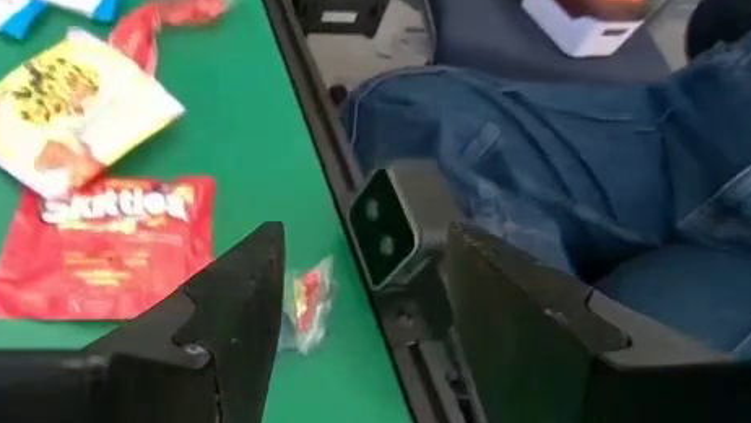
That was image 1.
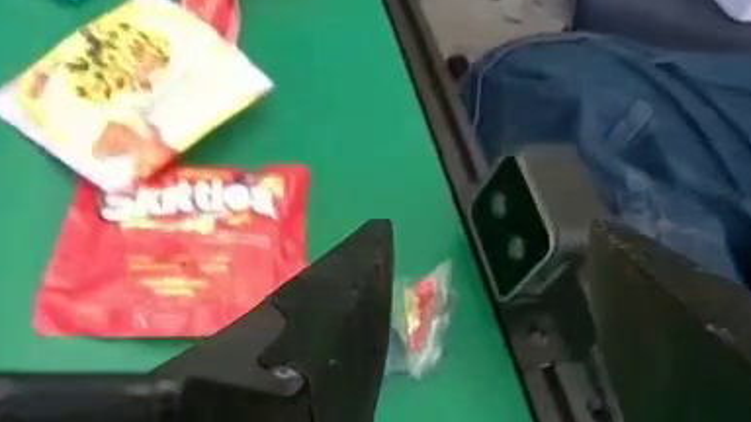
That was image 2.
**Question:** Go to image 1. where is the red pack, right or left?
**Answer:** left

